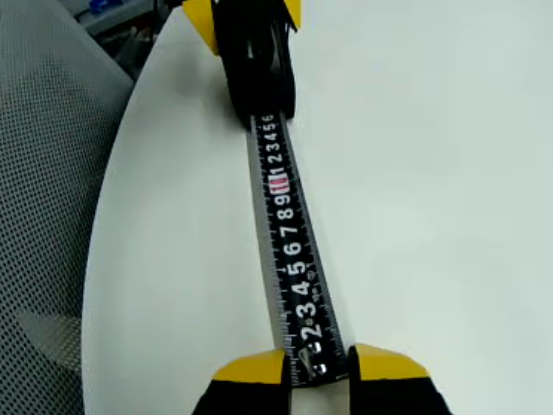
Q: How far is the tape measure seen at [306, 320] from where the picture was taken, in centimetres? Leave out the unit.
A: 12
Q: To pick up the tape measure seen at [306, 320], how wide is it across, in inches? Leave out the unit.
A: 1
